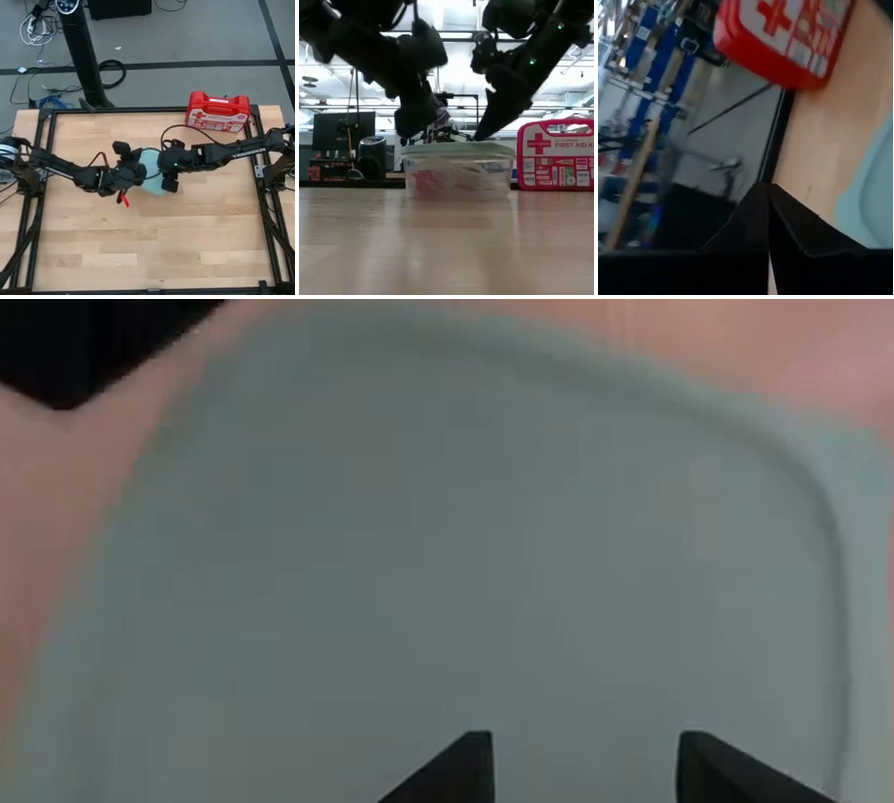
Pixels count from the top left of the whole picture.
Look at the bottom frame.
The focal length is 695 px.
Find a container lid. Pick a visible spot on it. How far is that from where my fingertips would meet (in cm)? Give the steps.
Where the fingertips would meet: pixel (586, 760), depth ≈ 10.9 cm
Container lid: pixel (473, 577), depth ≈ 21.4 cm
Forward = object depth − fingertip depth = 21.4 − 10.9 = 10.5 cm
Right of the fingertips ≈ -2.5 cm
Down from the fingertips ≈ -3.8 cm
Distance = √(forward² + right² + down²) = √(10.5² + (-2.5)² + (-3.8)²) = 11.4 cm
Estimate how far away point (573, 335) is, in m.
0.25
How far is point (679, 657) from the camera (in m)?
0.21
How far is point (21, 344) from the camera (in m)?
0.09
